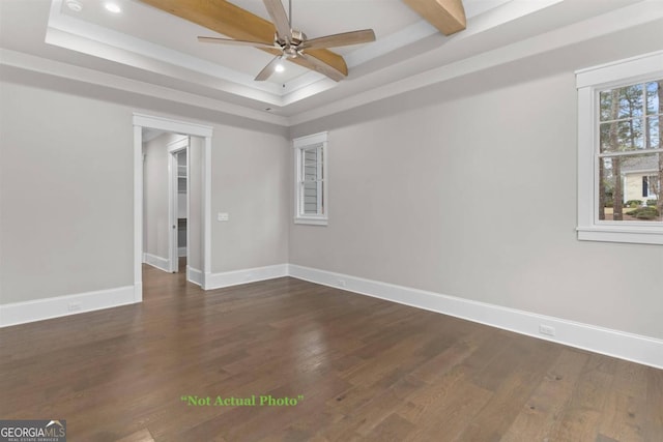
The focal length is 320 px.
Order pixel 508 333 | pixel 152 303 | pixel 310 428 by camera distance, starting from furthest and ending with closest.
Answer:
pixel 152 303 > pixel 508 333 > pixel 310 428

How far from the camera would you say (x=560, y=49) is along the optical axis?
3.00 m

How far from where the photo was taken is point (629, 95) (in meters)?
2.80

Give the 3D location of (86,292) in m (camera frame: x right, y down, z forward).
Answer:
(-3.06, 0.89, 3.94)

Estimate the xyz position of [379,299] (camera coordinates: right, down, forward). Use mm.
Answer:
(687, 1123, 4500)

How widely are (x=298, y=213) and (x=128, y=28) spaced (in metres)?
3.59

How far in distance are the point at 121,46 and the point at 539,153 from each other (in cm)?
473

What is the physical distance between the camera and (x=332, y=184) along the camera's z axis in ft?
17.5

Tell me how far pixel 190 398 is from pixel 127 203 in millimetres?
3094

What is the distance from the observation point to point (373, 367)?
2568 mm

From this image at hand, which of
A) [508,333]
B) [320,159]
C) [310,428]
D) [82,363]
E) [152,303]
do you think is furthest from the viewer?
[320,159]

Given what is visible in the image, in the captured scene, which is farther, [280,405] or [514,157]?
[514,157]

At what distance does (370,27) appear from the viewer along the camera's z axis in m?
3.55

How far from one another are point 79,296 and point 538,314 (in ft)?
17.1

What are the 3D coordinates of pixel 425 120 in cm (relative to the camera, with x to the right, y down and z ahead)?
(121, -130, 407)

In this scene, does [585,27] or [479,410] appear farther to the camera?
[585,27]

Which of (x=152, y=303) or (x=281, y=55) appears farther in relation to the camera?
(x=152, y=303)

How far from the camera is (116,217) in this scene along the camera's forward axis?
416cm

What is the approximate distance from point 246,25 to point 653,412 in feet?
14.7

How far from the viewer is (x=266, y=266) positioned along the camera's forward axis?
228 inches

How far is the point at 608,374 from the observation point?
2463 millimetres

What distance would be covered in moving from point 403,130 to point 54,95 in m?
4.28

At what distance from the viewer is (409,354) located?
2.81 meters
